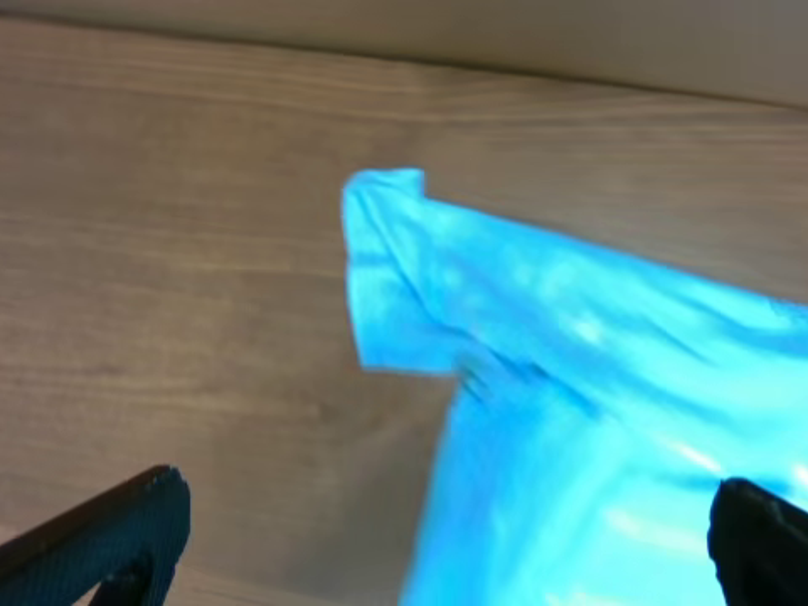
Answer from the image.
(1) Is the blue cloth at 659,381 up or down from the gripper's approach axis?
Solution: Move the gripper down.
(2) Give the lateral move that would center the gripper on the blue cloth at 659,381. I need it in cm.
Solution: 14 cm to the right, roughly.
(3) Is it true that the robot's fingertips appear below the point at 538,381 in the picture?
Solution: Yes.
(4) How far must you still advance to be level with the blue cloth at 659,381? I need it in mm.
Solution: 230 mm from the fingertips.
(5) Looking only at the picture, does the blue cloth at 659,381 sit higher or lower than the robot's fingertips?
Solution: In the picture, the blue cloth at 659,381 appears higher than the robot's fingertips.
